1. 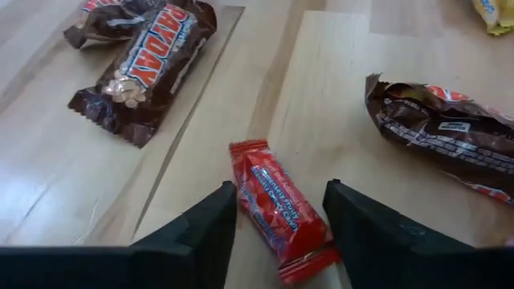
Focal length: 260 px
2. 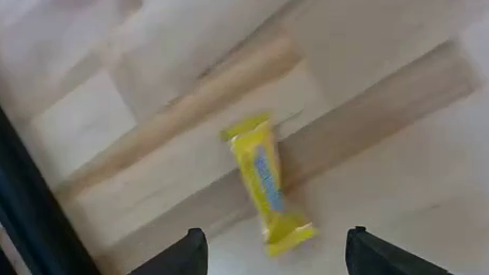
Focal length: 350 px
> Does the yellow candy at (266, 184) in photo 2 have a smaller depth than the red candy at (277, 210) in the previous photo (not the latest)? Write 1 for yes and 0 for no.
0
